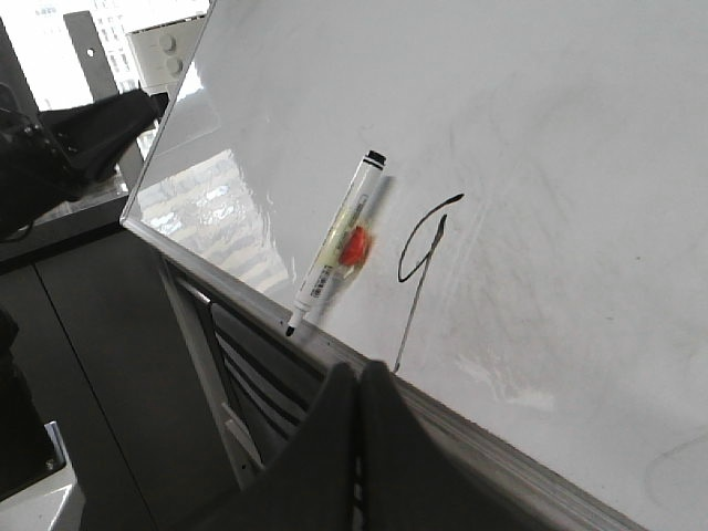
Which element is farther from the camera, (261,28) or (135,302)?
(135,302)

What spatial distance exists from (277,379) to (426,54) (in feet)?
1.02

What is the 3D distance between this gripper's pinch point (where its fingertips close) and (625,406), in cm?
14.3

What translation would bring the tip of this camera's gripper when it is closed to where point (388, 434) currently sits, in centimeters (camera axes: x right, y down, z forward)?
(0.4, -0.4, -3.5)

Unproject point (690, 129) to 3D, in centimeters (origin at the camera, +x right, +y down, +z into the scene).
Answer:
(14.0, -5.2, 22.9)

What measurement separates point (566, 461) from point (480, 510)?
0.18 m

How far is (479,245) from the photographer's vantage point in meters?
0.29

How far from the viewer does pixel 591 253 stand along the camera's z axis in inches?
9.63

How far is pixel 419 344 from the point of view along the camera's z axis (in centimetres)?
30.4

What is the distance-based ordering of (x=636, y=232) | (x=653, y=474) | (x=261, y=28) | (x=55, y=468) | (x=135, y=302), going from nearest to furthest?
(x=653, y=474), (x=636, y=232), (x=55, y=468), (x=261, y=28), (x=135, y=302)

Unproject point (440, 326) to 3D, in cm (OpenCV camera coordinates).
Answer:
(4.5, 4.0, 29.6)

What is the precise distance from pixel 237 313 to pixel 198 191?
0.21m

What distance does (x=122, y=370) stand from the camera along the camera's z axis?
1.19m

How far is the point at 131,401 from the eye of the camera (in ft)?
3.98

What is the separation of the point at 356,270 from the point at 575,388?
173mm

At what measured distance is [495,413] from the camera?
0.834 ft

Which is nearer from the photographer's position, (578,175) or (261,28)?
(578,175)

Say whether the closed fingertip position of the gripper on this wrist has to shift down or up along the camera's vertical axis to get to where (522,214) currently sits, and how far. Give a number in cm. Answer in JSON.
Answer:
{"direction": "up", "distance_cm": 5.2}

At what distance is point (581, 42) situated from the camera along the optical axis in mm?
288

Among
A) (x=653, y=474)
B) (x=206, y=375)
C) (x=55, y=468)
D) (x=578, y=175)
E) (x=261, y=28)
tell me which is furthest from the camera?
(x=206, y=375)

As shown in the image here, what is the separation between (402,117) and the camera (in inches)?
15.17

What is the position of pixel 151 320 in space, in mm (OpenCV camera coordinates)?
(-457, 146, 1199)

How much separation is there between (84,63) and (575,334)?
0.79 m

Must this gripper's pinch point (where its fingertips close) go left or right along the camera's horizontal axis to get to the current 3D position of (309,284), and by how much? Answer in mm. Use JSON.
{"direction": "left", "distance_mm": 34}

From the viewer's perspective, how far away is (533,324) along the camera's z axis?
10.00 inches

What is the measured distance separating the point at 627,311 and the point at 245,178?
422mm
